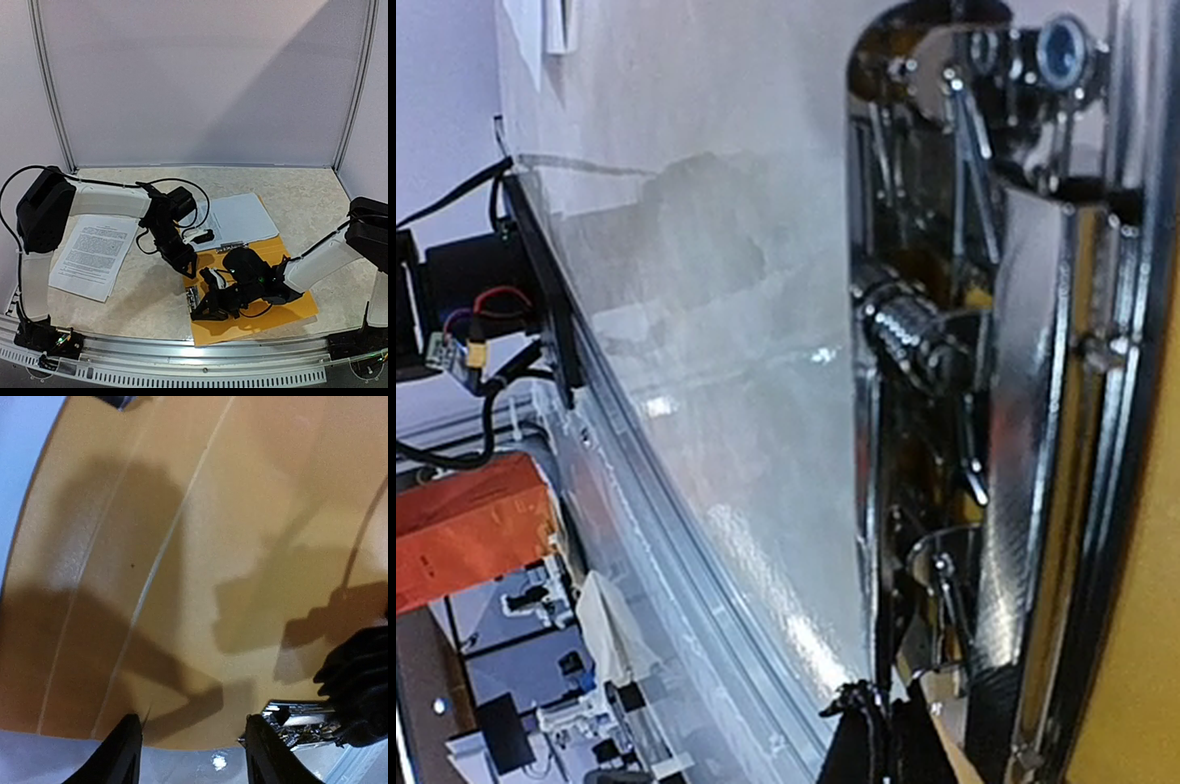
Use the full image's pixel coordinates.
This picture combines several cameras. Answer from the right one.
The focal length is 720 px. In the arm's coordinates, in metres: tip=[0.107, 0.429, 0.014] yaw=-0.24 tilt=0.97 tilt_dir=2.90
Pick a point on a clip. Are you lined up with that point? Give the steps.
Clip: at (1021, 385)
Spot straight below the gripper: (939, 700)
Gap right in the picture ≈ 0.014 m
Gap up in the picture ≈ 0.059 m
Picture right, in the arm's axes = (cos(yaw), sin(yaw)) = (cos(-0.24), sin(-0.24)) = (0.971, -0.238)
Picture up, in the arm's axes = (-sin(yaw), cos(yaw)) = (0.238, 0.971)
Move = gap right × picture right + gap up × picture up = 0.014 × (0.971, -0.238) + 0.059 × (0.238, 0.971) = (0.028, 0.054) m
Goal = tip + move = (0.107, 0.429) + (0.028, 0.054) = (0.135, 0.483) m
Length of the move = √(0.028² + 0.054²) = 0.061 m
Lined up (within 0.02 m)? 0.061 ≥ 0.02, so no
